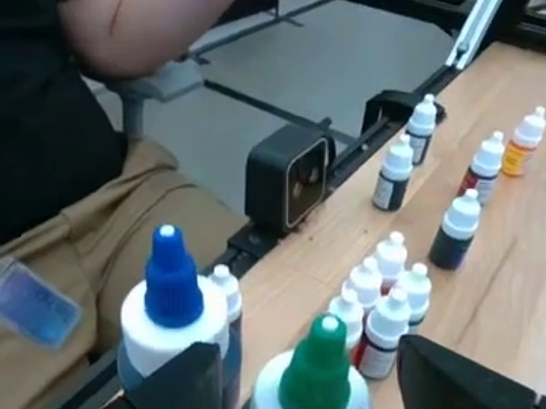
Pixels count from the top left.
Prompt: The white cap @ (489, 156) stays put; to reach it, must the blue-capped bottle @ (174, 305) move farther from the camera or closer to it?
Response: Farther.

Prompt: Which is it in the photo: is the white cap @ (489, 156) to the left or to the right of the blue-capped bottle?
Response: Right.

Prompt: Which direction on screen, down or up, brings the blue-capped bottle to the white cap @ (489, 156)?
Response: Up.

